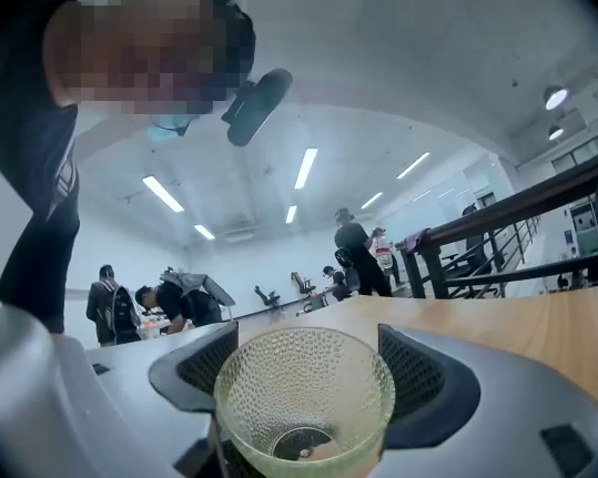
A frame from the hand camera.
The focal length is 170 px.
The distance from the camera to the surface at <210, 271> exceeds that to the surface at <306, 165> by 8.6 feet.
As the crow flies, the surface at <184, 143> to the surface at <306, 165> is 7.0 feet.
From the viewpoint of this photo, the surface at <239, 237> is 19.0 feet away.
